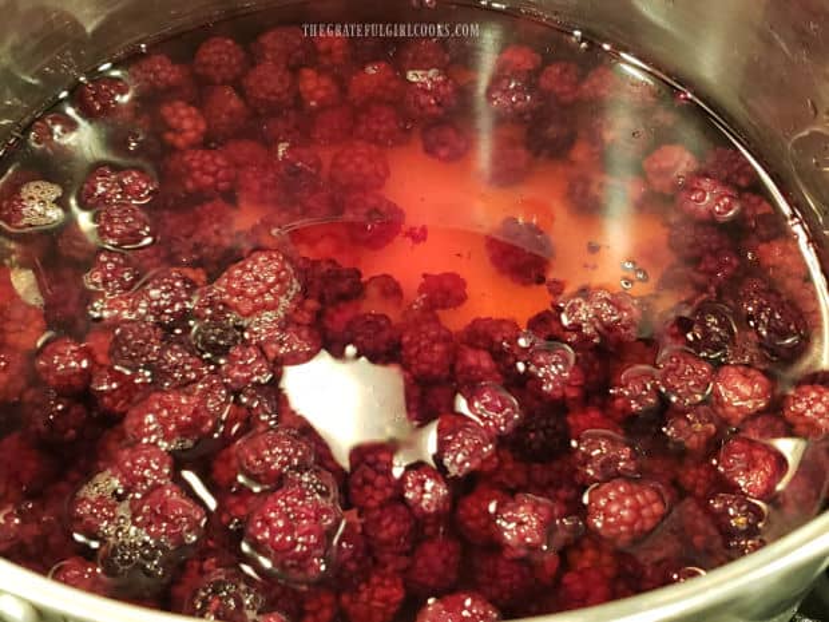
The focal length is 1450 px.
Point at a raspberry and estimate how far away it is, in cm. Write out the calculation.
Position in the image: (293, 534)
Edge pixels: (289, 579), (297, 486)
Span in pixels = sqrt((297 - 289)^2 + (579 - 486)^2) = 93 px
True span ≈ 2.0 cm
Depth = focal length * true span / span in pixels = 1450 * 2.0 / 93 = 31.2 cm
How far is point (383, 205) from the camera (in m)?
0.372
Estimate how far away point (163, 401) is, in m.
0.325
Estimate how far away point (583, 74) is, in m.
0.403
